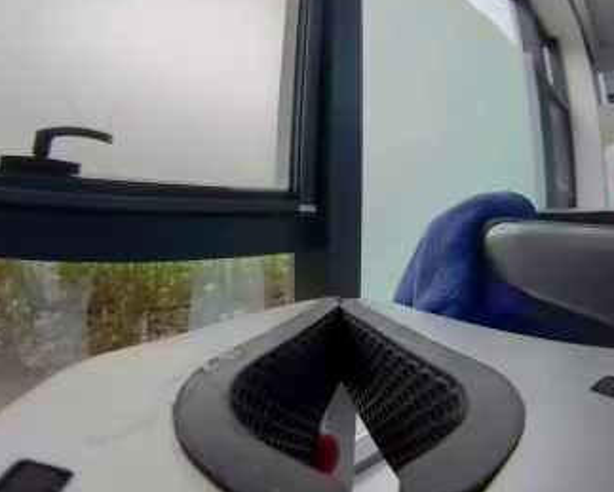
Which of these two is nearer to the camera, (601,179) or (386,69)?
(386,69)

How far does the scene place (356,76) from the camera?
0.48 m

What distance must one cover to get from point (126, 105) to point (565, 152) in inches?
119.18

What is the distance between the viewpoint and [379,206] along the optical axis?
716mm

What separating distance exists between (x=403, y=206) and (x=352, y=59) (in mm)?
438

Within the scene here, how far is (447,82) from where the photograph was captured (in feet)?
2.78

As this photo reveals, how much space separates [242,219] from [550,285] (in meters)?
0.43

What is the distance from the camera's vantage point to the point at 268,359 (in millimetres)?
84

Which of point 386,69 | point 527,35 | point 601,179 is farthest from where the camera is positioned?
point 601,179

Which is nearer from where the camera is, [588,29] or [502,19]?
[502,19]

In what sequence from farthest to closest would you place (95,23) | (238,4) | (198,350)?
(238,4) > (95,23) > (198,350)

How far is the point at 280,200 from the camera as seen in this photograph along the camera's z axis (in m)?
0.48

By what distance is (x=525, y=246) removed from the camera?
0.307 feet

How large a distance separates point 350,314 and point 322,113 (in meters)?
0.46

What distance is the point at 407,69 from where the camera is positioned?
71.9 cm

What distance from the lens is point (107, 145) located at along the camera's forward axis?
0.38m

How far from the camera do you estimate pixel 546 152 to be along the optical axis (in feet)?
4.99

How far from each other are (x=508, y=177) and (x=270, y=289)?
1323 mm

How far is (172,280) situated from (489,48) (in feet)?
5.45

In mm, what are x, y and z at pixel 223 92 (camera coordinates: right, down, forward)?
(-158, -268, 458)

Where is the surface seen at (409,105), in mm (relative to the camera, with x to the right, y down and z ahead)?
(306, -407, 741)

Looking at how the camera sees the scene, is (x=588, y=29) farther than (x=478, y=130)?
Yes

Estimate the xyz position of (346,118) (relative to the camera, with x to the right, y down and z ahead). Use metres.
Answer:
(0.073, -0.233, 0.488)
